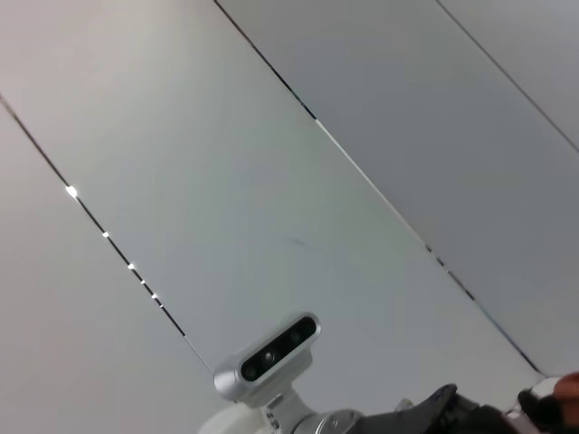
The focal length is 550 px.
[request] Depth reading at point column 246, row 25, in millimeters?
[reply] 982 mm.
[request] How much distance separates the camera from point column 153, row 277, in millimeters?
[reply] 866 mm.
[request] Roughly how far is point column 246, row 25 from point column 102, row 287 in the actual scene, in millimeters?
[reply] 515 mm.
